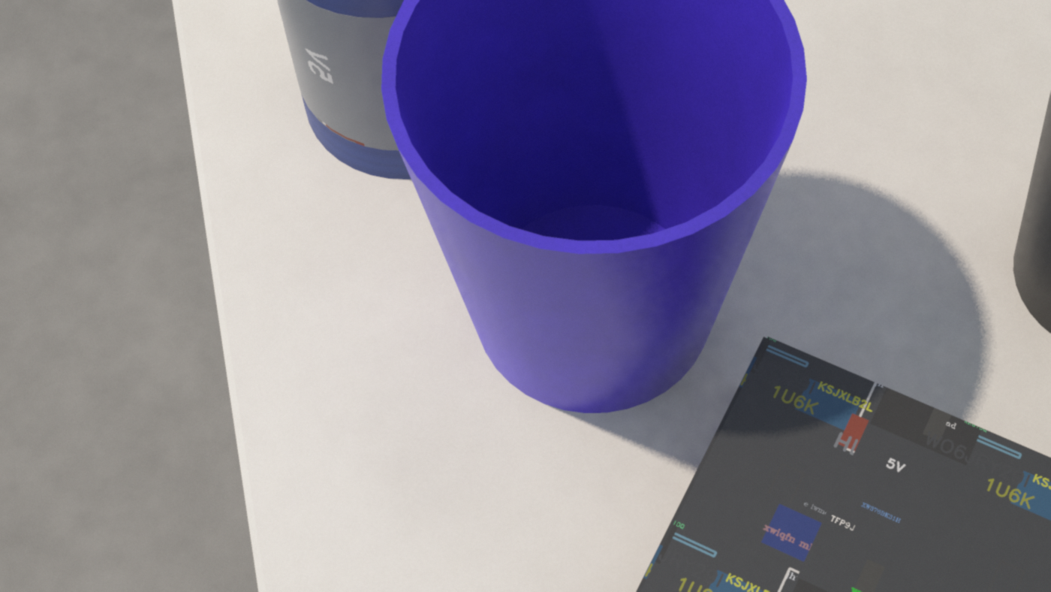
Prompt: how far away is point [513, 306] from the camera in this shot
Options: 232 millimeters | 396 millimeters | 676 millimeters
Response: 396 millimeters

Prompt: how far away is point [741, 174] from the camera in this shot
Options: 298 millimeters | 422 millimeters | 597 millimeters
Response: 422 millimeters

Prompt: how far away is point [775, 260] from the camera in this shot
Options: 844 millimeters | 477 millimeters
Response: 477 millimeters

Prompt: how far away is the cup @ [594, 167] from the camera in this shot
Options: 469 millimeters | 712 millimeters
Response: 469 millimeters

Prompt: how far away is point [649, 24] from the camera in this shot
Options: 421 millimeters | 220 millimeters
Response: 421 millimeters

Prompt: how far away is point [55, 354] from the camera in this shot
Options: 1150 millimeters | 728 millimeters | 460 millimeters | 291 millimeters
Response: 1150 millimeters

